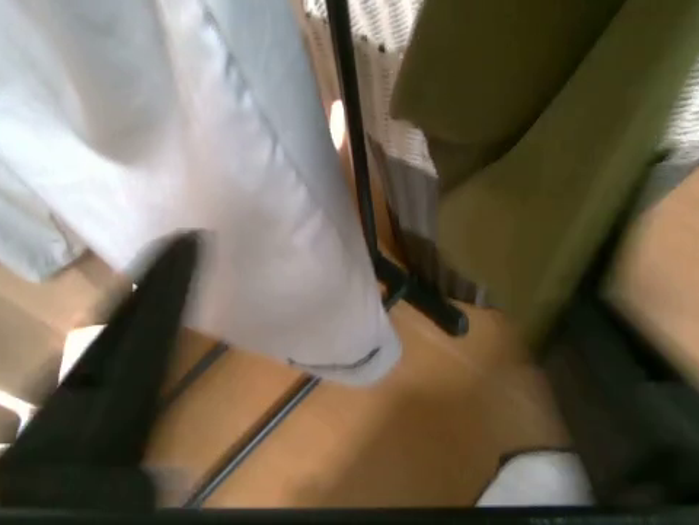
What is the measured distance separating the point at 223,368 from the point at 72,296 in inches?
9.98

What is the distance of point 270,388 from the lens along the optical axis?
74.6cm

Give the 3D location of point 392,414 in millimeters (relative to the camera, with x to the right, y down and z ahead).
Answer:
(65, 237, 751)

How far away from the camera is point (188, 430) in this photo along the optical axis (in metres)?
0.717

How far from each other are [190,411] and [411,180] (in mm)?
490

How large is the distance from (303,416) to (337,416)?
0.170 ft

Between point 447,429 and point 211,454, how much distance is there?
1.177ft

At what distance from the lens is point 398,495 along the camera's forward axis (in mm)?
689

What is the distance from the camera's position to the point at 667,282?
32.88 inches

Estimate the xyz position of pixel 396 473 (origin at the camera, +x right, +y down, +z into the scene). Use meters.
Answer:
(0.068, 0.309, 0.706)

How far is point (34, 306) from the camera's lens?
0.632 meters

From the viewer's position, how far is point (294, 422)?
28.72 inches

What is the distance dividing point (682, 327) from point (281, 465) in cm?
66.3

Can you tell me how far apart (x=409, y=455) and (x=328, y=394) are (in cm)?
15.2

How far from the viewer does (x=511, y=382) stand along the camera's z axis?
77.6 centimetres

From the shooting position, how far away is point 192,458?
695 mm

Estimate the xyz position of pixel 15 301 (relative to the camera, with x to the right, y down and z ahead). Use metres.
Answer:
(-0.450, 0.052, 0.607)

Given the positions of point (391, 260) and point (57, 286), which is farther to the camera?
point (391, 260)

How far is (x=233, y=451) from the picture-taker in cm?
70.2
